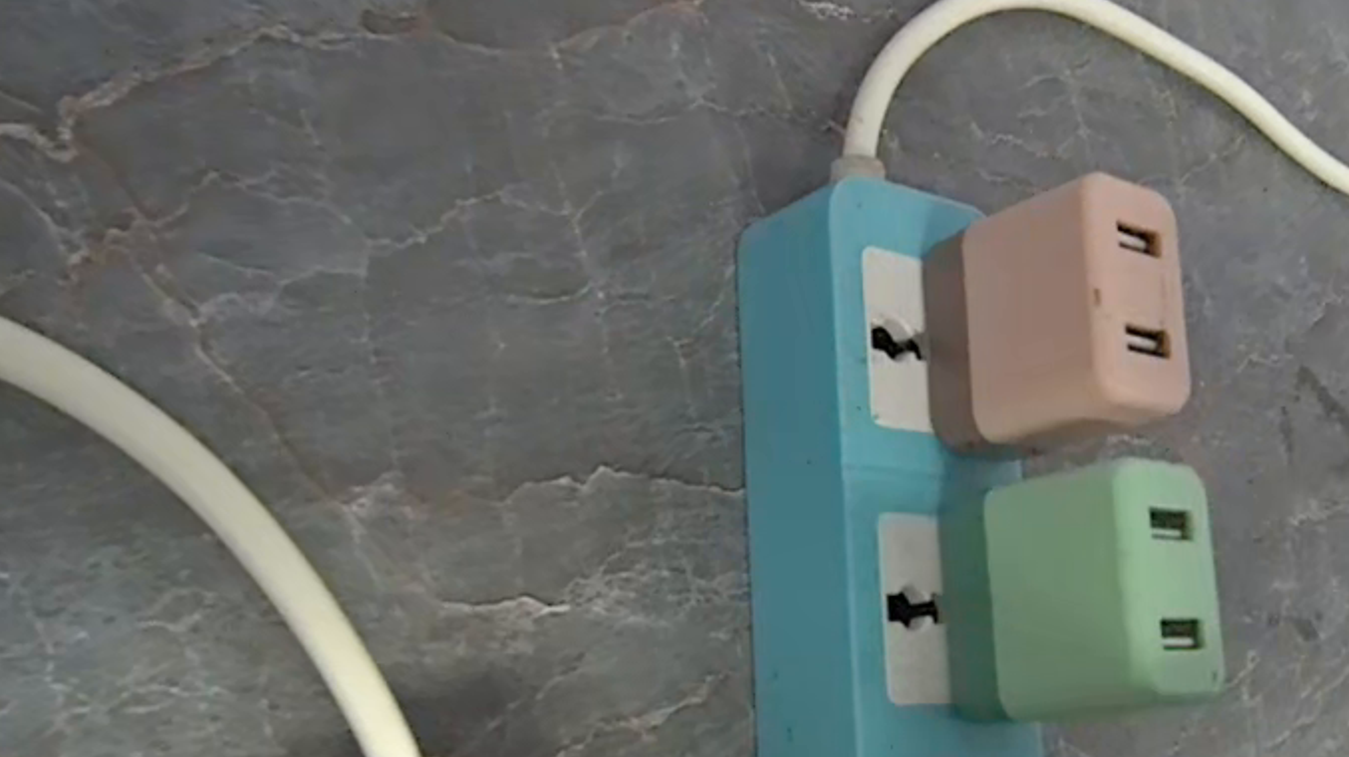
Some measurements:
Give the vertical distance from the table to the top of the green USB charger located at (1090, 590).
7.6 cm
